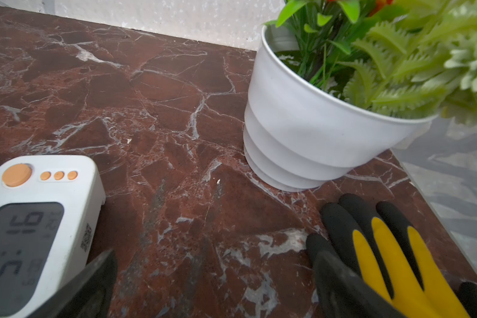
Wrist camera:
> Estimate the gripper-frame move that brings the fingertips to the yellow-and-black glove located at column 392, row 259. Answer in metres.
right 0.137 m, down 0.055 m, forward 0.041 m
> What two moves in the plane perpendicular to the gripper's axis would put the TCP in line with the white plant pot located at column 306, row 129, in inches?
right 2.3 in, up 1.5 in
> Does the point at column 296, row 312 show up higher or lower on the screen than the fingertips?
lower
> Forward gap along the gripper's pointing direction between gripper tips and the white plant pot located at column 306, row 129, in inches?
2.4 in
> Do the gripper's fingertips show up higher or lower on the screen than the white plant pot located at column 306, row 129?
lower
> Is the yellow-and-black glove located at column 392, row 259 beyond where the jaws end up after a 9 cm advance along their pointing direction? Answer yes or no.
no
